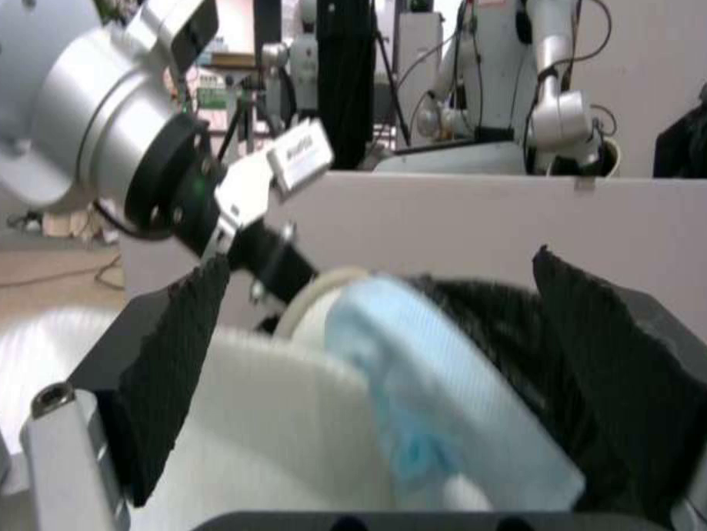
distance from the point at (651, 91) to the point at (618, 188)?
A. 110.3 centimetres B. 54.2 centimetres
A. 110.3 centimetres
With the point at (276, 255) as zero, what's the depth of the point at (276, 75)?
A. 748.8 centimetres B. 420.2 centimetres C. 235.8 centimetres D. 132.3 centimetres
C. 235.8 centimetres
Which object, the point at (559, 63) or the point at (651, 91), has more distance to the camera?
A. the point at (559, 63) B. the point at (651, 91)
B. the point at (651, 91)
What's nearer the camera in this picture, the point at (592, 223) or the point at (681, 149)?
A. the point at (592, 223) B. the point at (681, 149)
A. the point at (592, 223)
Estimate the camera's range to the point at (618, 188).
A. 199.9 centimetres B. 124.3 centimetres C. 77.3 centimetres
C. 77.3 centimetres
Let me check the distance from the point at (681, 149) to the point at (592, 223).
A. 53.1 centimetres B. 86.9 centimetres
B. 86.9 centimetres
